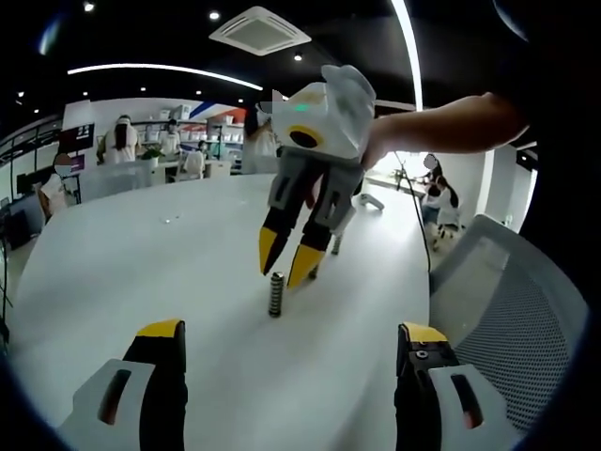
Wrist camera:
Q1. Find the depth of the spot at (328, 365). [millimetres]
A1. 156

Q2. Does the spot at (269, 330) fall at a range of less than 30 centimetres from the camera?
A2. Yes

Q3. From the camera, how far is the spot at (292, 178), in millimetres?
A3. 195

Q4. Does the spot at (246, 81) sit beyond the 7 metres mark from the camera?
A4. No

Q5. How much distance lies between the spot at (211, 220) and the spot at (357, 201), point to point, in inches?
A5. 26.4

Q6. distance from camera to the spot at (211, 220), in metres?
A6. 0.472

